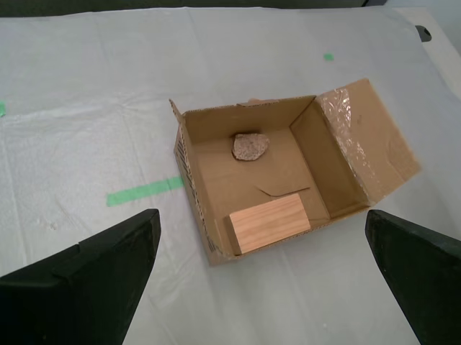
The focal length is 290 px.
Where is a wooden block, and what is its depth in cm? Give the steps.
Location: (260, 226)
Endpoints: (229, 235), (304, 211)
Apparent size = sqrt((304 - 229)^2 + (235 - 211)^2) = 79 px
Actual size: about 12.8 cm
Depth = focal length * actual size / apparent size = 290 * 12.8 / 79 = 47.0 cm
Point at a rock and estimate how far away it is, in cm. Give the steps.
Location: (250, 146)
Endpoints: (233, 147), (267, 147)
Apparent size = 267 - 233 = 34 px
Actual size: about 6.2 cm
Depth = focal length * actual size / apparent size = 290 * 6.2 / 34 = 52.9 cm
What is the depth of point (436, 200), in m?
0.614
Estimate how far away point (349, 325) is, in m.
0.463
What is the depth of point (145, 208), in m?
0.436
